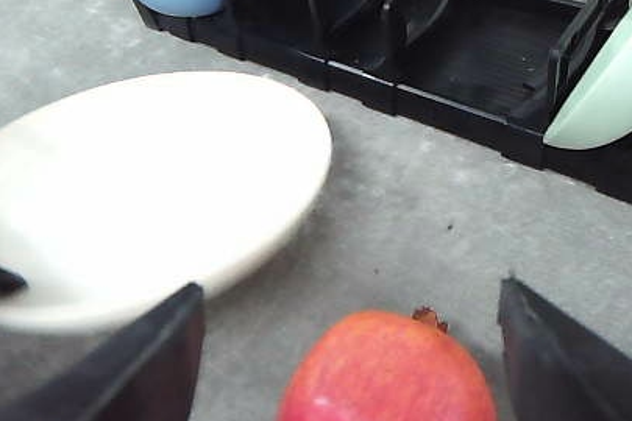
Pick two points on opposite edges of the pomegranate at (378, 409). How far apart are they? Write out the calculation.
True size ≈ 7.5 cm
Edges: (280, 409), (495, 409)
Size in the image = 495 - 280 = 215 px
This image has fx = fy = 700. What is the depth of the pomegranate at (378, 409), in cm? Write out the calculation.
Depth = focal length × true size / size in the image = 700 × 7.5 / 215 = 24.4 cm
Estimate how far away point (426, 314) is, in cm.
28.4
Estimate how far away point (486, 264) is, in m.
0.336
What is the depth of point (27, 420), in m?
0.080
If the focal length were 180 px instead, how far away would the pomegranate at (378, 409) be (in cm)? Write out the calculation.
Depth = focal length × true size / size in the image = 180 × 7.5 / 215 = 6.3 cm
